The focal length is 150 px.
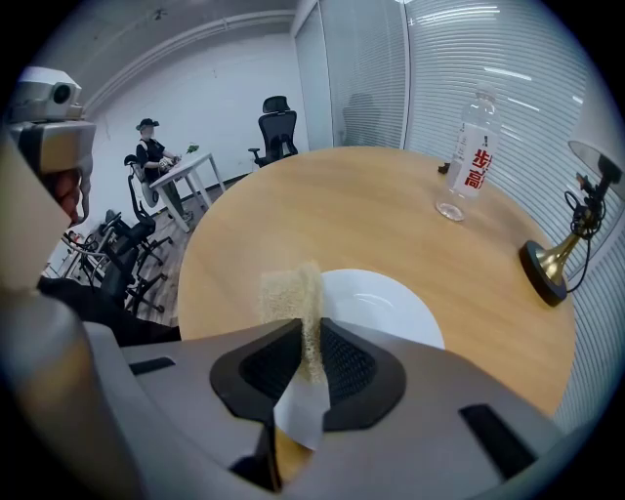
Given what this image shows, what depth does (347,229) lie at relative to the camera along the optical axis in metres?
0.217

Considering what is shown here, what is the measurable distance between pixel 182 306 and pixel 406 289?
27.1cm

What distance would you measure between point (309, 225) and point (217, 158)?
2.991m

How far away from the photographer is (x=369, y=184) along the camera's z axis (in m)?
0.319

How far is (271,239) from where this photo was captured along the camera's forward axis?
21.9 centimetres

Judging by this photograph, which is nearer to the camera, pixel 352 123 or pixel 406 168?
pixel 406 168

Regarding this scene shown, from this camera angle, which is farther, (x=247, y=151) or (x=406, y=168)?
(x=247, y=151)

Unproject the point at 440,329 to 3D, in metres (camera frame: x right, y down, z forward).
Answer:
(0.124, 0.079, 0.106)

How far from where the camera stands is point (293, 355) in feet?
0.311

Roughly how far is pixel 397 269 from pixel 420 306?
0.169 feet

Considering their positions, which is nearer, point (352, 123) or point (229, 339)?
point (229, 339)

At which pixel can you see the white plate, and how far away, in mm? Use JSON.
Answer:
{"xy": [391, 304], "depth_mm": 127}

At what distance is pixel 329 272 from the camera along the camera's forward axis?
16.0 centimetres

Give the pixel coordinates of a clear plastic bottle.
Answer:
(471, 161)

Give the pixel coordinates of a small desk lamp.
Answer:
(554, 263)

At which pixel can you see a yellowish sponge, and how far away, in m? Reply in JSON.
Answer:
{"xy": [291, 294], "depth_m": 0.127}

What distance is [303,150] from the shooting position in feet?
7.897

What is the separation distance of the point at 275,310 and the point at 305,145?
293.7cm

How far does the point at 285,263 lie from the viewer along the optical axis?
185mm

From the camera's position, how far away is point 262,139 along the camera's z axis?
2204 mm

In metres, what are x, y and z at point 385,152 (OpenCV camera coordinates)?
(0.310, -0.410, 0.535)
